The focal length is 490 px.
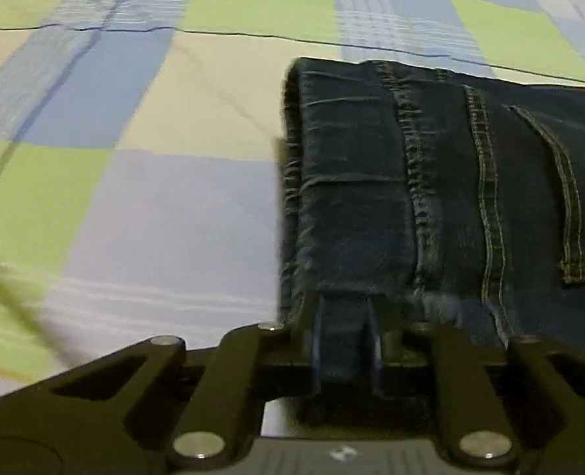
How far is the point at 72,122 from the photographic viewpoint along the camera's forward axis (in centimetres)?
31.6

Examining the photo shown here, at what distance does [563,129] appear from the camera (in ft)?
0.780

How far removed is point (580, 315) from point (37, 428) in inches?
8.19

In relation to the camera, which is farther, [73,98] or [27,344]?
[73,98]

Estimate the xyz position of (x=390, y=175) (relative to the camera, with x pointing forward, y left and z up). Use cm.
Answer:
(21.3, -4.3, 2.7)

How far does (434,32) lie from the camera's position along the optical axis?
447 mm

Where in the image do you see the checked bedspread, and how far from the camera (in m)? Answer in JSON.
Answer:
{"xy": [90, 82], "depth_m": 0.347}

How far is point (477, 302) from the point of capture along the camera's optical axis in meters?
0.193

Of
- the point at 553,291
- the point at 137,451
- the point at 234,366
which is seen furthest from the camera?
the point at 553,291

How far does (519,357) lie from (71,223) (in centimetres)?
24.0

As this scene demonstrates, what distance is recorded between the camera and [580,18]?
1.753ft

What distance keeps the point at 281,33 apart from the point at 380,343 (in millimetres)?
368

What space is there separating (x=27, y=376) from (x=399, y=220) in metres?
0.181

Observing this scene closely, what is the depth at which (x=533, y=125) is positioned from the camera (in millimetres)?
233

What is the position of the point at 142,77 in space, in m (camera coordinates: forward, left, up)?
(0.355, 0.117, 0.121)

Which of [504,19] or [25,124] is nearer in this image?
[25,124]

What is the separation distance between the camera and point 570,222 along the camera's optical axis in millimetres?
208

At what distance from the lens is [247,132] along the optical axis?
319 mm
